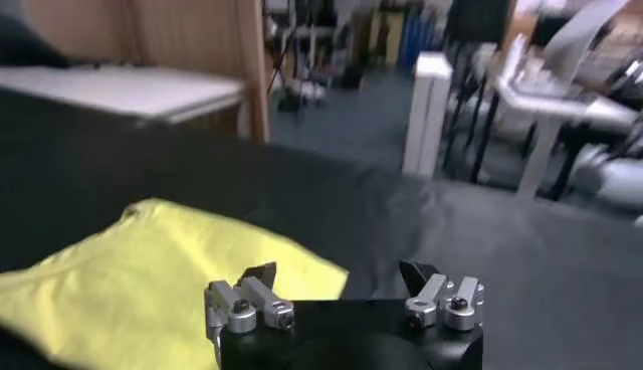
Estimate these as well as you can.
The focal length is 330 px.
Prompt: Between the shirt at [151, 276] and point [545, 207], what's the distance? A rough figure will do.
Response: 57 centimeters

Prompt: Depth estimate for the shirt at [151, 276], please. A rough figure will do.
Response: 34 centimeters

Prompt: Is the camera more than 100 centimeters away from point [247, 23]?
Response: yes

